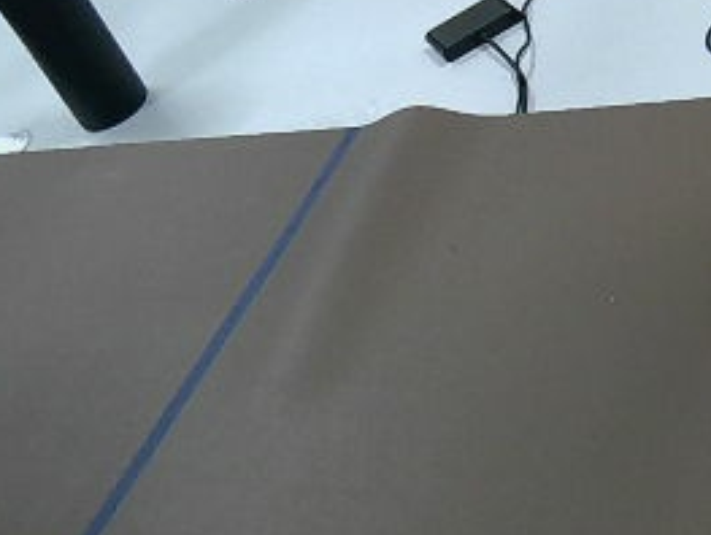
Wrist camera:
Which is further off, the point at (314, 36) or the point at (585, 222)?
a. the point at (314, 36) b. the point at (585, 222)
a
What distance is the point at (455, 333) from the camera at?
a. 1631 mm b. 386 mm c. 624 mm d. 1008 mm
c
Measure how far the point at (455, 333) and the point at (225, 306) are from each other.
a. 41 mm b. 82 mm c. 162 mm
c
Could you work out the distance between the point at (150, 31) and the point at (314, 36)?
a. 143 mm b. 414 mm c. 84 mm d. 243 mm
d
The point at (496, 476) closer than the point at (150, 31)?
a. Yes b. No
a
